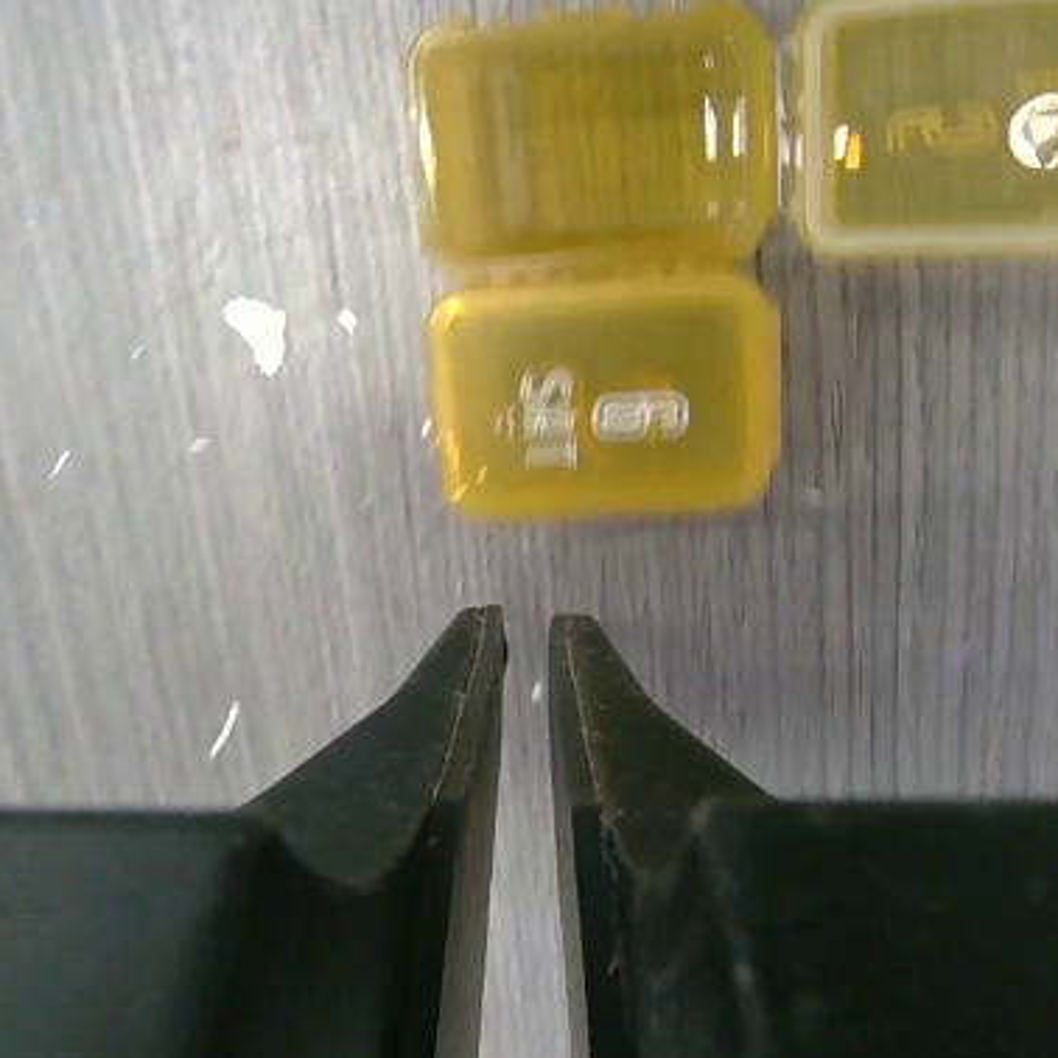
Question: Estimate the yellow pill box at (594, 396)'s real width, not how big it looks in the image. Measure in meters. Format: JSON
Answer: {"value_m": 0.028}

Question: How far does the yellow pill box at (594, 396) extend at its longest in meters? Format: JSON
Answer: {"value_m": 0.041}

